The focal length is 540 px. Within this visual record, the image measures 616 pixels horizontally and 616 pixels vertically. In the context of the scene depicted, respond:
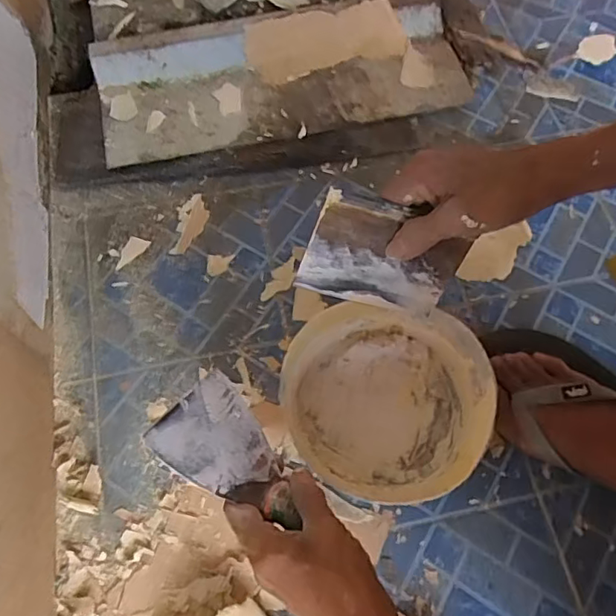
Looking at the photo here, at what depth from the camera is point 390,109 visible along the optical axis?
0.676 m

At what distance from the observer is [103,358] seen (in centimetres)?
55.6

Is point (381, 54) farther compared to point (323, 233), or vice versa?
point (381, 54)

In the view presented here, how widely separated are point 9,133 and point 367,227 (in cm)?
41.5

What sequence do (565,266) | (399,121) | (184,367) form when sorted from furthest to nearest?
(399,121) → (565,266) → (184,367)

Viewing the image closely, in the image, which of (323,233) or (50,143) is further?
(50,143)

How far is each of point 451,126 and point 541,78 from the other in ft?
0.497

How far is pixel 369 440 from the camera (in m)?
0.522

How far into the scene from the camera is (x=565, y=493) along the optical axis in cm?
51.3

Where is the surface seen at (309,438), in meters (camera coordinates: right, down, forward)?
(0.001, 0.125, 0.516)

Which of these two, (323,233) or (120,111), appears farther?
(120,111)

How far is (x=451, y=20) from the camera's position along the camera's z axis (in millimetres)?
740

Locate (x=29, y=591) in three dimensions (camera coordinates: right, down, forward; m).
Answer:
(-0.226, 0.229, 0.438)

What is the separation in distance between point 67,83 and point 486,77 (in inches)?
23.29

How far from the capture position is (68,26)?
2.610 ft

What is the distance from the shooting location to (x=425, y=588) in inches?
18.83

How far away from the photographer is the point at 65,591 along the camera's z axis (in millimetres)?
472

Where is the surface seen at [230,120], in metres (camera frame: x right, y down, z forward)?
(-0.098, -0.236, 0.669)

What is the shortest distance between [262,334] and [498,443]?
0.848 ft

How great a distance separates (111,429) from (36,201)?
0.267 metres

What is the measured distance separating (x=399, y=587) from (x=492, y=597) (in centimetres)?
8.1

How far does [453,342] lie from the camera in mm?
521

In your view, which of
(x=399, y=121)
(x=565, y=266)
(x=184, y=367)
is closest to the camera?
(x=184, y=367)
